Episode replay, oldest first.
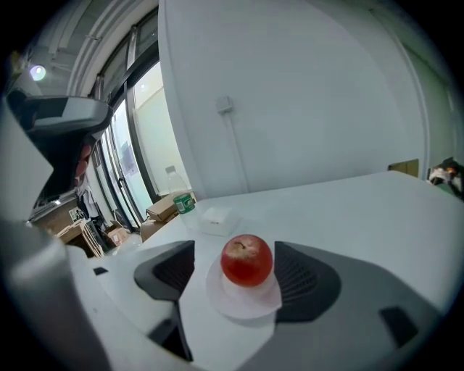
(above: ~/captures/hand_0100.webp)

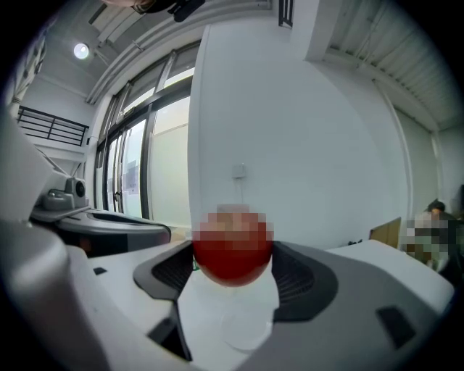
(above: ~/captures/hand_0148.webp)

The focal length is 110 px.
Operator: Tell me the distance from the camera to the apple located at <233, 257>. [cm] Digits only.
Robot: 6.9
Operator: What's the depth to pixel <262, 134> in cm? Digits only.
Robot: 65.8
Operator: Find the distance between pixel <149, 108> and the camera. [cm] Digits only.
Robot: 119.2
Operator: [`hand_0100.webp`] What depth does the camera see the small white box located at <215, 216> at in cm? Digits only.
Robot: 30.0
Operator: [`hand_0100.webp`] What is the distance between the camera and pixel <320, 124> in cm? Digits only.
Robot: 43.0
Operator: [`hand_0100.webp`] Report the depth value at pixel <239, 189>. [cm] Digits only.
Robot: 66.6
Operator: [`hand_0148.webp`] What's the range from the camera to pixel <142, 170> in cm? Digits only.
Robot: 118.6
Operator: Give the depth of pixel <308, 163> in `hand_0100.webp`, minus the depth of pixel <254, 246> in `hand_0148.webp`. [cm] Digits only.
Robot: 44.0
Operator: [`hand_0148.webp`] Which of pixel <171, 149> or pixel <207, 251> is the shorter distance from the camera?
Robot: pixel <207, 251>
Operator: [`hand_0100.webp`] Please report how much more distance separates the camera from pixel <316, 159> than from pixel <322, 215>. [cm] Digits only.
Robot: 24.6
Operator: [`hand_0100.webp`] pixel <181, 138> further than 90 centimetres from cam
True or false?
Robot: False
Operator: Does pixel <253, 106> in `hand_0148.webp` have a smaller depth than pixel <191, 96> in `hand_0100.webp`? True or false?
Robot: False
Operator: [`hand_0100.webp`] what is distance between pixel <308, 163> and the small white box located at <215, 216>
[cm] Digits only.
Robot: 54.2
